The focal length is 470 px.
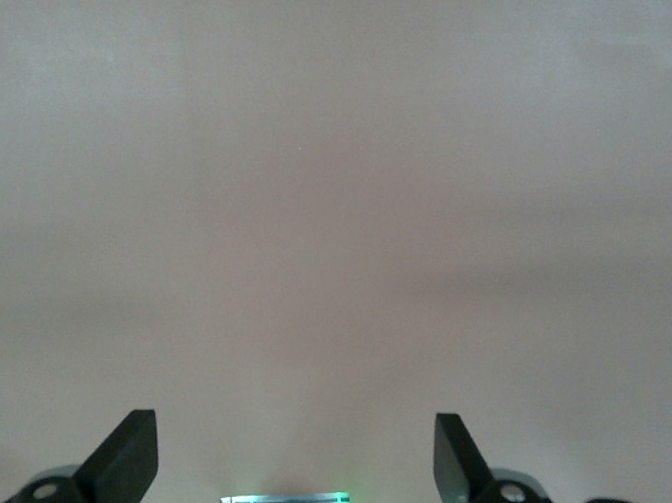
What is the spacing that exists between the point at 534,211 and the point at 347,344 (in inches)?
11.81

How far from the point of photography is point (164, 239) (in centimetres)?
59.5

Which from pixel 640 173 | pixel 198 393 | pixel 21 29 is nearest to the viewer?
pixel 21 29

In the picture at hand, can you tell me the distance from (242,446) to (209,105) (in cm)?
47.8

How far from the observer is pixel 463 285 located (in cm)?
62.8

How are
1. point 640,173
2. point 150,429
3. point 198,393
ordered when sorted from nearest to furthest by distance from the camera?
1. point 150,429
2. point 640,173
3. point 198,393

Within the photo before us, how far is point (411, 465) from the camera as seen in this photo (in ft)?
2.337

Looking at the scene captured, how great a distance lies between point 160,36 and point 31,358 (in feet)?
1.510

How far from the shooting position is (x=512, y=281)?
629 millimetres

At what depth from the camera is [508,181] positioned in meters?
0.589

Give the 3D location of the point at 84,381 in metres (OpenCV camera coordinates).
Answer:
(-0.349, 0.181, 0.650)

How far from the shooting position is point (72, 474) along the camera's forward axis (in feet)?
0.372

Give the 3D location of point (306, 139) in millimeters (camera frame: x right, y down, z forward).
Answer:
(-36, -134, 565)

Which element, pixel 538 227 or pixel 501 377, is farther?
pixel 501 377

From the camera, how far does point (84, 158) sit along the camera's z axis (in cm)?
56.2

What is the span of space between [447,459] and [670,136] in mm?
622

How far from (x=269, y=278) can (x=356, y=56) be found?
0.291 m

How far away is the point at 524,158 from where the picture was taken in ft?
1.907

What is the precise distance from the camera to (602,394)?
0.687 metres

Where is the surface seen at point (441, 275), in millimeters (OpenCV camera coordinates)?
(139, 31, 623)

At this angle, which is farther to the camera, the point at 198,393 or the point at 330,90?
the point at 198,393

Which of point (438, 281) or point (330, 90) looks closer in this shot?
point (330, 90)

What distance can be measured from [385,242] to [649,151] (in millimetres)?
345
